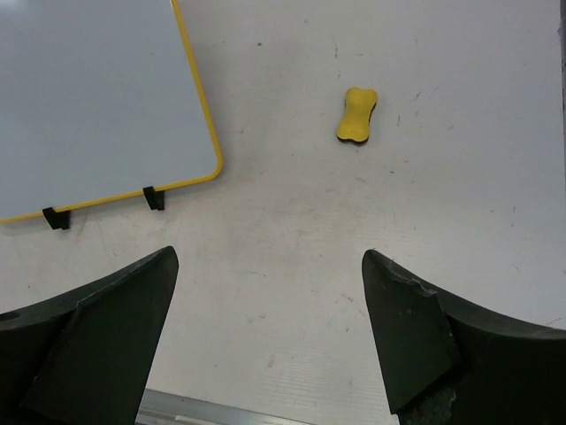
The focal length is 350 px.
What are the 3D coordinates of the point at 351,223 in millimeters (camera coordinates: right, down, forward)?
(84, 7, 427)

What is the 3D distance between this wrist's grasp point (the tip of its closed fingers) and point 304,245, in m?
0.28

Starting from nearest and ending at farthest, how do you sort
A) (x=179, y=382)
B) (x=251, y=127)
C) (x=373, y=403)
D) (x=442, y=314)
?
(x=442, y=314) → (x=373, y=403) → (x=179, y=382) → (x=251, y=127)

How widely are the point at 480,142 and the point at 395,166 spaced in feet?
0.35

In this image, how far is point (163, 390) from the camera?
0.42m

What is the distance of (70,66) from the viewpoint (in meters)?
0.39

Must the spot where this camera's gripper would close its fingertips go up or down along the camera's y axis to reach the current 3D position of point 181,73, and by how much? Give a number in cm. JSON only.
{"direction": "up", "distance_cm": 18.0}

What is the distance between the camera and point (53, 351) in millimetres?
70

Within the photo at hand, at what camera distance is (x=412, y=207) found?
419 millimetres

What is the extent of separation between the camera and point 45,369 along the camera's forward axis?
0.07 metres

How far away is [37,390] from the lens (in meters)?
0.07

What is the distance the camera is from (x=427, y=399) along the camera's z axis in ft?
0.28

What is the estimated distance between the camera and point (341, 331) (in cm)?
40.0

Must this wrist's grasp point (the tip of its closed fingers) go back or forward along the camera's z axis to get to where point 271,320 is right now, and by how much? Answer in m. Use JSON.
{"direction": "forward", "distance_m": 0.267}

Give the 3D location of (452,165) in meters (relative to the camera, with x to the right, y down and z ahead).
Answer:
(0.207, -0.065, 0.422)

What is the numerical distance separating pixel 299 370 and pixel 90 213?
0.36m

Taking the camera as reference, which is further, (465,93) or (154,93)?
(465,93)

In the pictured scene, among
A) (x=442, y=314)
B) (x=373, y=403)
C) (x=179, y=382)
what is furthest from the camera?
(x=179, y=382)

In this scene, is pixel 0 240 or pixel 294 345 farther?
pixel 0 240

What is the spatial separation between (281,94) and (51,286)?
41.6 cm

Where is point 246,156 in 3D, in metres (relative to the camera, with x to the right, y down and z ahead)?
(-0.050, -0.083, 0.470)

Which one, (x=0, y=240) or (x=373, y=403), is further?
(x=0, y=240)

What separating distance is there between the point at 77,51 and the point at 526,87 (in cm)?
53.9

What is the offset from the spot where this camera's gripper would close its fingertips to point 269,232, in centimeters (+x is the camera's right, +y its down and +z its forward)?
(-1.1, 0.2, 29.2)

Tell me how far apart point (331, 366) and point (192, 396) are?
0.17 metres

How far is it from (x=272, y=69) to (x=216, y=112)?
101 mm

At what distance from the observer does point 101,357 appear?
89 mm
